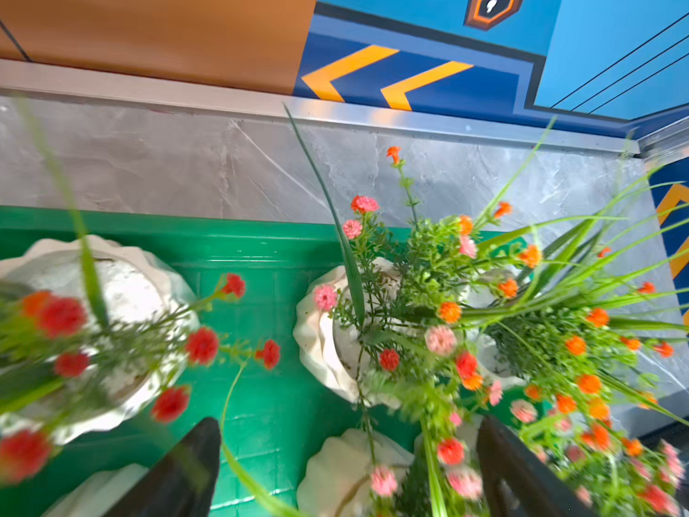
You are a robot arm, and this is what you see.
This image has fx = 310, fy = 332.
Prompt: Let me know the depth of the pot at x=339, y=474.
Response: The estimated depth of the pot at x=339, y=474 from the camera is 0.202 m.

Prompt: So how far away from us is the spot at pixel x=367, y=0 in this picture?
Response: Seen from the camera, the spot at pixel x=367, y=0 lies at a depth of 0.225 m.

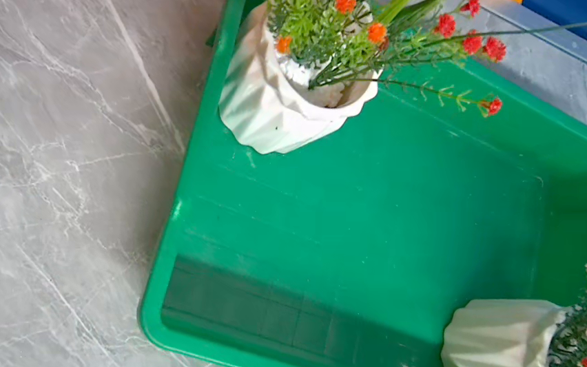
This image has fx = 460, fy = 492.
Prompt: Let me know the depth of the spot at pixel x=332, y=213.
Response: The estimated depth of the spot at pixel x=332, y=213 from the camera is 0.383 m.

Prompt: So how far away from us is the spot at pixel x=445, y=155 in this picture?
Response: Seen from the camera, the spot at pixel x=445, y=155 lies at a depth of 0.448 m.

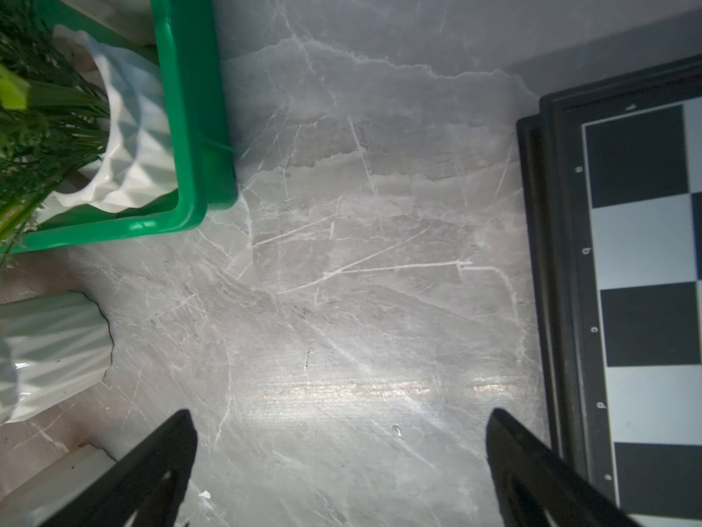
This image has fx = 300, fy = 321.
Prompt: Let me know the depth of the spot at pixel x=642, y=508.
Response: The estimated depth of the spot at pixel x=642, y=508 from the camera is 0.152 m.

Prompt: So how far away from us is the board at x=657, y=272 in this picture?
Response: Seen from the camera, the board at x=657, y=272 lies at a depth of 0.137 m.

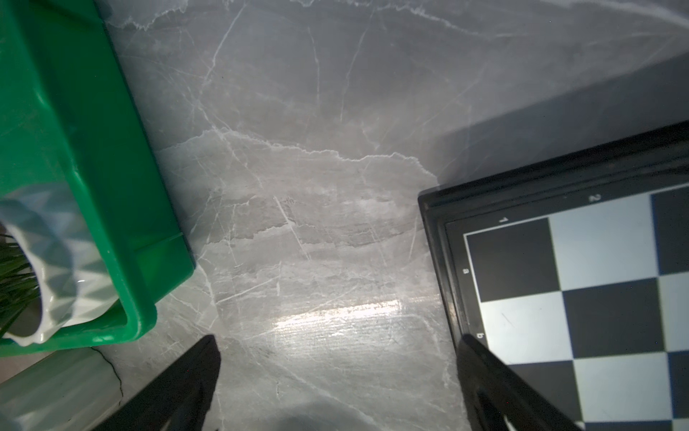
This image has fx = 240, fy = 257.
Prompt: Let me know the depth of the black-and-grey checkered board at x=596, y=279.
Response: The estimated depth of the black-and-grey checkered board at x=596, y=279 from the camera is 0.110 m.

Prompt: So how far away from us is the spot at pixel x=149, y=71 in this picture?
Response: Seen from the camera, the spot at pixel x=149, y=71 lies at a depth of 0.181 m.

